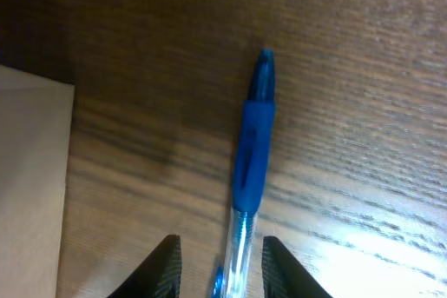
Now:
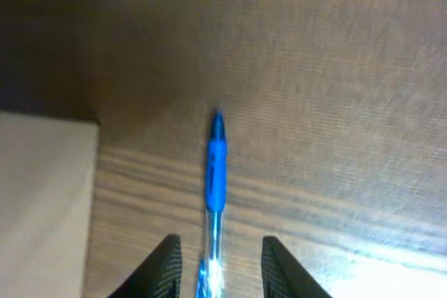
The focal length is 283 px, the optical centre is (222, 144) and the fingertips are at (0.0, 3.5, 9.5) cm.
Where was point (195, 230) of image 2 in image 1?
[211, 228]
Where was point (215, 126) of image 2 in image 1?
[259, 76]
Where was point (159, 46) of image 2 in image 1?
out of view
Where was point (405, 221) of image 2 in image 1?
out of view
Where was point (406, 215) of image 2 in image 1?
out of view
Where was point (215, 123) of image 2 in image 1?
[260, 71]
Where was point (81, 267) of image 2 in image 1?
[55, 258]
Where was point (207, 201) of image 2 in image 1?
[234, 197]
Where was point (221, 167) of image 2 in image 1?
[264, 147]
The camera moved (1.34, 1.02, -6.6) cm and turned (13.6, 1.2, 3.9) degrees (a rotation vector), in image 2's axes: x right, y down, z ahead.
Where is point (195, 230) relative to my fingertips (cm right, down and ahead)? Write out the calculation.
Match in image 1: (211, 228)
Lens distortion: small
Corrected for the turn = (211, 228) rotated by (-13.6, -1.2, -3.9) degrees = (212, 309)
Disparity in y = 309 − 230 = 79 px
Pixels from centre = 309 − 144 = 165 px
Depth = (focal length × move down − pixels from centre × move ahead) ÷ disparity = (283 × 1.02 − 165 × (-6.6)) ÷ 79 = (288.66 − (-1089)) ÷ 79 = 1377.66 ÷ 79 = 17.4 cm
Right of the camera = (x − centre x) × depth ÷ focal length = (195 − 222) × 17.4 ÷ 283 = -1.7 cm
Down from the camera = (y − centre y) × depth ÷ focal length = (230 − 144) × 17.4 ÷ 283 = 5.3 cm
From the fingertips = (right, down, depth) − fingertips = (-1.7, 5.3, 17.4) − (0.0, 3.5, 9.5) = (-1.7, 1.8, 7.9) cm
If I closed now, would that point be between the fingertips? no
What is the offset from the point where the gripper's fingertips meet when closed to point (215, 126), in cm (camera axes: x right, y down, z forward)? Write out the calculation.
Match in image 1: (259, 76)
Lens distortion: small
Corrected for the turn = (259, 76) rotated by (-13.6, -1.2, -3.9) degrees = (250, 142)
Disparity in x = 250 − 215 = 35 px
Pixels from centre = 250 − 222 = 28 px
Depth = (focal length × move right − pixels from centre × move ahead) ÷ disparity = (283 × 1.34 − 28 × (-6.6)) ÷ 35 = (379.22 − (-184.8)) ÷ 35 = 564.02 ÷ 35 = 16.1 cm
Right of the camera = (x − centre x) × depth ÷ focal length = (215 − 222) × 16.1 ÷ 283 = -0.4 cm
Down from the camera = (y − centre y) × depth ÷ focal length = (126 − 144) × 16.1 ÷ 283 = -1.0 cm
From the fingertips = (right, down, depth) − fingertips = (-0.4, -1.0, 16.1) − (0.0, 3.5, 9.5) = (-0.4, -4.5, 6.6) cm
If I closed now, would that point be between the fingertips? no
